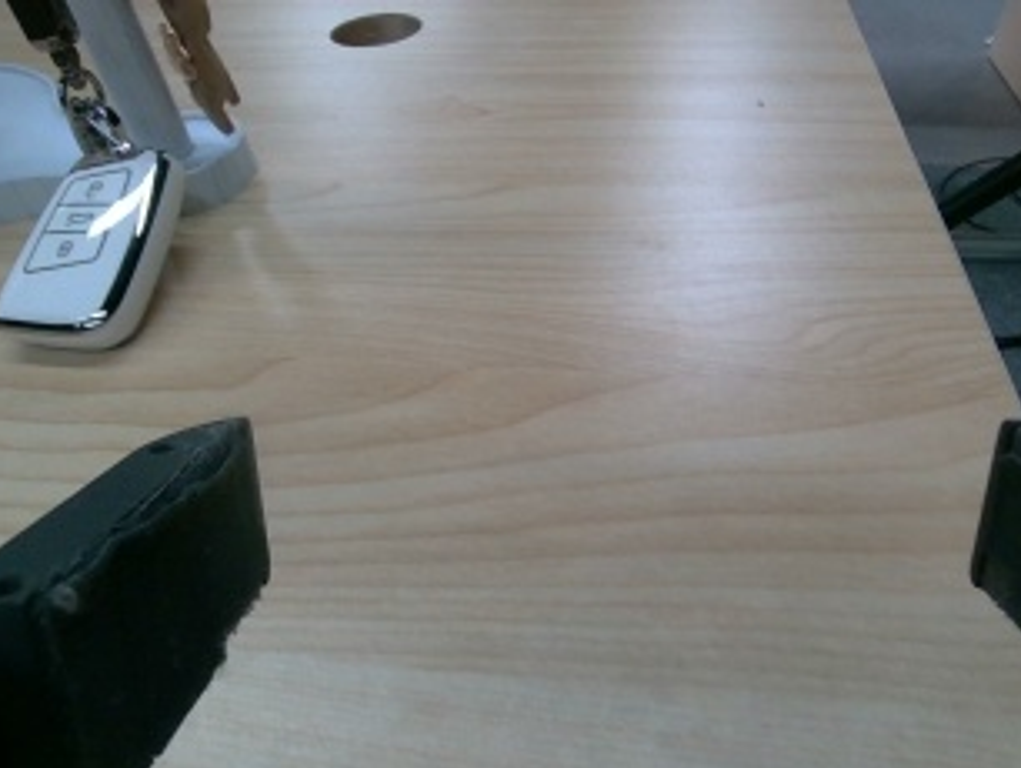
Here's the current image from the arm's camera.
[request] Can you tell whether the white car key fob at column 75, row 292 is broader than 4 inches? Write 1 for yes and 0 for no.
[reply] 0
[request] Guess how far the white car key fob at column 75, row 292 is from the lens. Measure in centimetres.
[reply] About 20.5 centimetres.
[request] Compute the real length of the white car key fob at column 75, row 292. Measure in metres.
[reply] About 0.066 metres.
